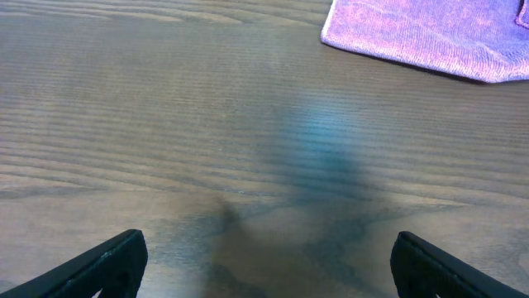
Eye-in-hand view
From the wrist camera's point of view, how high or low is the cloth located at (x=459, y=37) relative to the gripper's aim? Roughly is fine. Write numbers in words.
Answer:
up by six centimetres
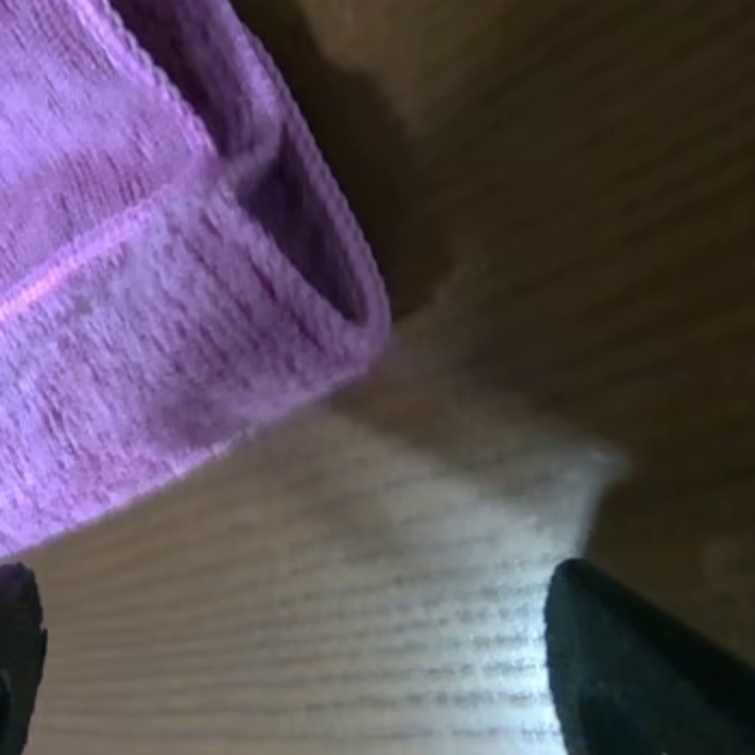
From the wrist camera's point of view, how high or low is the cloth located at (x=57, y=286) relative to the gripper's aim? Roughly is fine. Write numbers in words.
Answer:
up by three centimetres
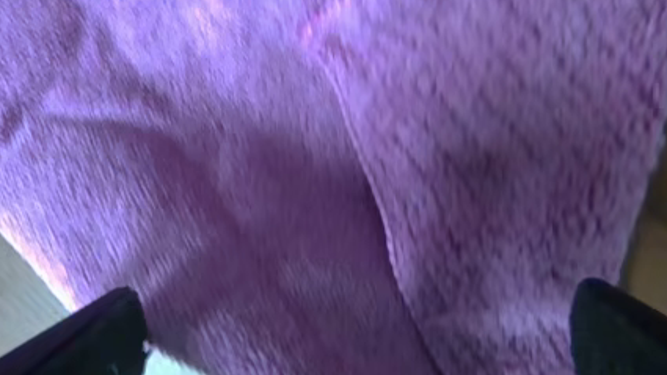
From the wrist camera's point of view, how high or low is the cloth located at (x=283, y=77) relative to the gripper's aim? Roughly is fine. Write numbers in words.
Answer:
up by three centimetres
